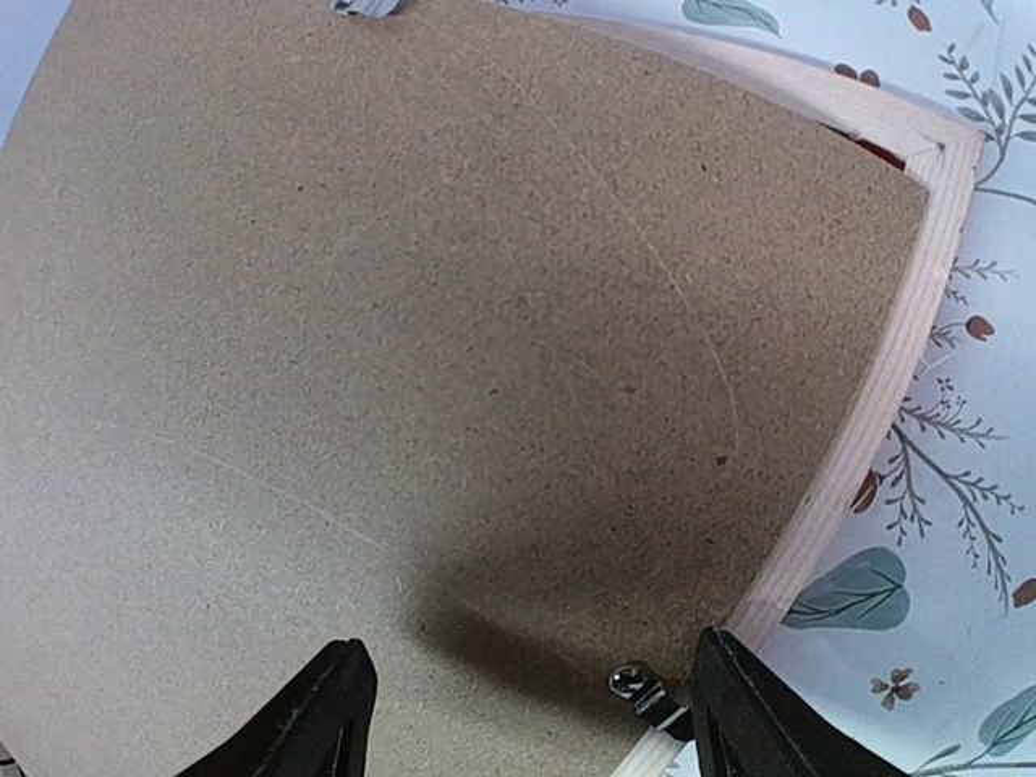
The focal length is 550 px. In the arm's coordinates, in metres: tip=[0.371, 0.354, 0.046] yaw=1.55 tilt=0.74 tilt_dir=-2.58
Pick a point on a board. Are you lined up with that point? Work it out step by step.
Board: at (405, 324)
Spot straight below the gripper: (547, 656)
Offset right in the image ≈ -0.021 m
Offset up in the image ≈ 0.067 m
Image right, in the arm's axes = (cos(yaw), sin(yaw)) = (cos(1.55), sin(1.55)) = (0.021, 1.000)
Image up, in the arm's axes = (-sin(yaw), cos(yaw)) = (-1.000, 0.021)
Move = offset right * image right + offset up * image up = -0.021 * (0.021, 1.000) + 0.067 * (-1.000, 0.021) = (-0.067, -0.020) m
Target = tip + move = (0.371, 0.354) + (-0.067, -0.020) = (0.304, 0.334) m
Distance to move = sqrt((-0.067)^2 + (-0.020)^2) = 0.070 m
Lined up (within 0.02 m)? 0.070 >= 0.02, so no
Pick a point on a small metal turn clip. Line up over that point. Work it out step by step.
Small metal turn clip: at (648, 693)
Spot straight below the gripper: (547, 656)
Offset right in the image ≈ 0.019 m
Offset up in the image ≈ -0.009 m
Image right, in the arm's axes = (cos(yaw), sin(yaw)) = (cos(1.55), sin(1.55)) = (0.021, 1.000)
Image up, in the arm's axes = (-sin(yaw), cos(yaw)) = (-1.000, 0.021)
Move = offset right * image right + offset up * image up = 0.019 * (0.021, 1.000) + (-0.009) * (-1.000, 0.021) = (0.009, 0.019) m
Target = tip + move = (0.371, 0.354) + (0.009, 0.019) = (0.380, 0.373) m
Distance to move = sqrt(0.009^2 + 0.019^2) = 0.021 m
Lined up before moving (within 0.02 m)? 0.021 >= 0.02, so no
